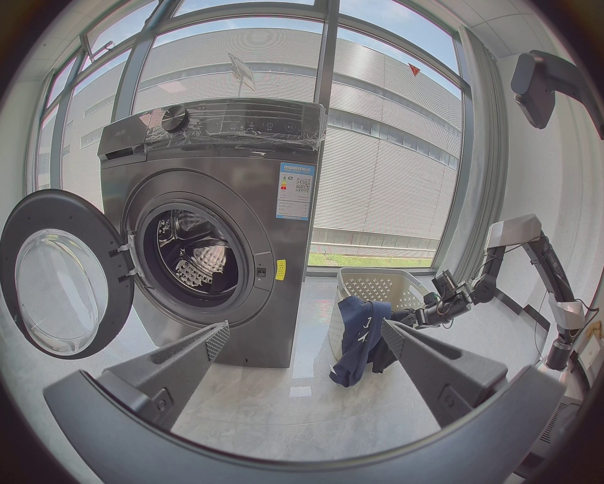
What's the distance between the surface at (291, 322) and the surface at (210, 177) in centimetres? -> They're about 41.9 centimeters apart.
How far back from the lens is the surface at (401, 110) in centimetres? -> Maybe 89.3 centimeters.
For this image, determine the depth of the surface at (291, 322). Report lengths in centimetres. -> Its depth is about 44.1 centimeters.
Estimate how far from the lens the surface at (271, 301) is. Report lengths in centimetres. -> It's 40.6 centimeters away.
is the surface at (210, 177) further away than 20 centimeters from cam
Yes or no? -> Yes
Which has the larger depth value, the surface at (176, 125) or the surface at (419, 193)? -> The more distant is the surface at (419, 193).
